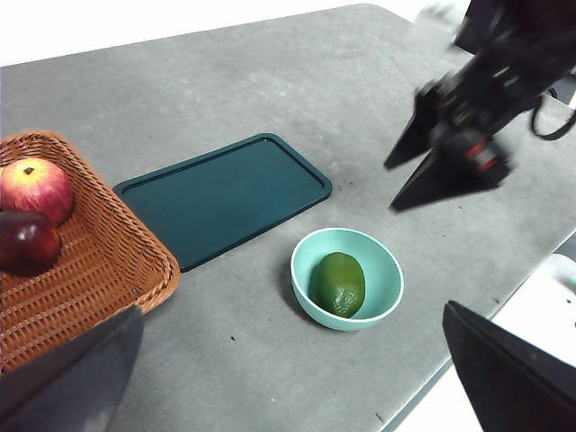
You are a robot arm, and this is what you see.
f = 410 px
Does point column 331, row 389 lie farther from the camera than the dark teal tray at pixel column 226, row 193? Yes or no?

no

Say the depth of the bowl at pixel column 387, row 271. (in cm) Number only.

45.2

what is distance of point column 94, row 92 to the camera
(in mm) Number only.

674

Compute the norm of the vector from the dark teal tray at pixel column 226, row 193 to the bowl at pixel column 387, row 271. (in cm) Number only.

23.8

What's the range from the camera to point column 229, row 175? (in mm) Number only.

578

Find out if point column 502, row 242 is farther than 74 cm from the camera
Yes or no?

no

